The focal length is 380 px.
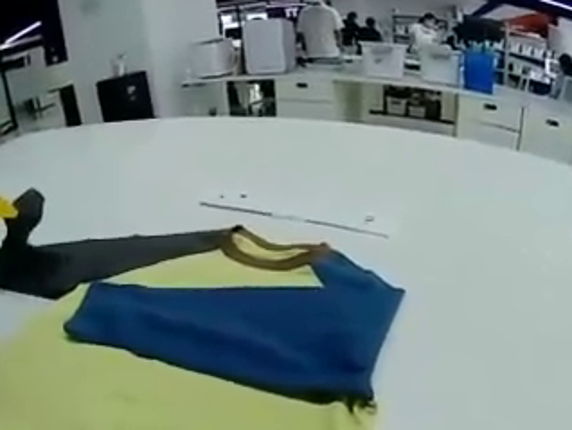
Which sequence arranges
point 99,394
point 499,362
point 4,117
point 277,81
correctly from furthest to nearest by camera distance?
1. point 4,117
2. point 277,81
3. point 499,362
4. point 99,394

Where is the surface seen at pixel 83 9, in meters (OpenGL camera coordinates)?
(-1.583, 1.830, -2.551)

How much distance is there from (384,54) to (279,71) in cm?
70.1

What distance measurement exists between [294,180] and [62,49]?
10.784 ft

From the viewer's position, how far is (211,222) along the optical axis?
530mm

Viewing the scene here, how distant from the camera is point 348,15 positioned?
5868 millimetres

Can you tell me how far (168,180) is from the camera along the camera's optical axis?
69.7 cm

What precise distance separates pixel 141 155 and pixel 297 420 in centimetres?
79.4

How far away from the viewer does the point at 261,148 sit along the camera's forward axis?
2.789 feet

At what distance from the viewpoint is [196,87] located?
3065 mm

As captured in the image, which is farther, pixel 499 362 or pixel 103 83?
pixel 103 83

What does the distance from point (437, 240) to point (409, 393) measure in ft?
0.838

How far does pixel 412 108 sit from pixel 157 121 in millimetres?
4034

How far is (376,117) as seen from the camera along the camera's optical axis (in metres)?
4.537

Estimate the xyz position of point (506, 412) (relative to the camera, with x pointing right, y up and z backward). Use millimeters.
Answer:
(181, -142, -233)

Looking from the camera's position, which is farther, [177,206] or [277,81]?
[277,81]

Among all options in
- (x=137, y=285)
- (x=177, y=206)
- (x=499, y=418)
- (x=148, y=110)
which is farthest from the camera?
(x=148, y=110)

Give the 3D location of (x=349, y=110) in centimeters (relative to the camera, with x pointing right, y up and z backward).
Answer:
(47.2, 75.8, -266.0)

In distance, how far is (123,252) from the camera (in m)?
0.453

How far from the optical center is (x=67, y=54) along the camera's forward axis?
279.7 cm

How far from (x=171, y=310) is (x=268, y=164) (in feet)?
1.476

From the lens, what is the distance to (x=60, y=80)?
297.9 cm

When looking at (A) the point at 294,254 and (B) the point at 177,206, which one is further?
(B) the point at 177,206
